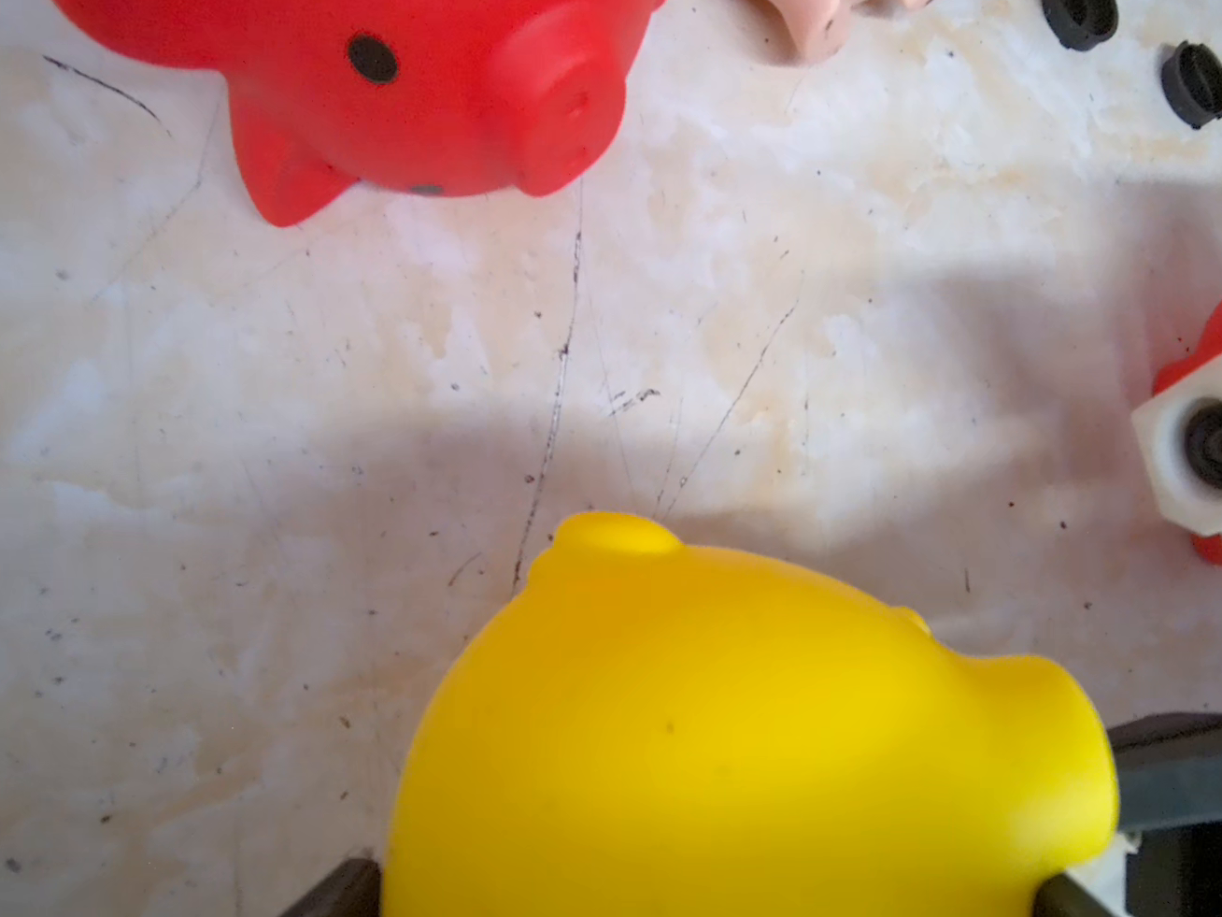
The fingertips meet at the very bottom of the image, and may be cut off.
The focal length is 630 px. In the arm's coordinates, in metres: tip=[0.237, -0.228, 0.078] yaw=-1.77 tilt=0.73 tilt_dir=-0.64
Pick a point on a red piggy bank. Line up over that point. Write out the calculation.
Red piggy bank: at (429, 87)
Spot straight below the gripper: (689, 892)
Gap right in the picture ≈ -0.045 m
Gap up in the picture ≈ 0.125 m
Picture right, in the arm's axes = (cos(yaw), sin(yaw)) = (cos(-1.77), sin(-1.77)) = (-0.198, -0.980)
Picture up, in the arm's axes = (-sin(yaw), cos(yaw)) = (0.980, -0.198)
Move = gap right × picture right + gap up × picture up = -0.045 × (-0.198, -0.980) + 0.125 × (0.980, -0.198) = (0.131, 0.019) m
New position = tip + move = (0.237, -0.228) + (0.131, 0.019) = (0.368, -0.209) m
Distance to move = √(0.131² + 0.019²) = 0.132 m
Lined up before the move (within 0.02 m)? 0.132 ≥ 0.02, so no
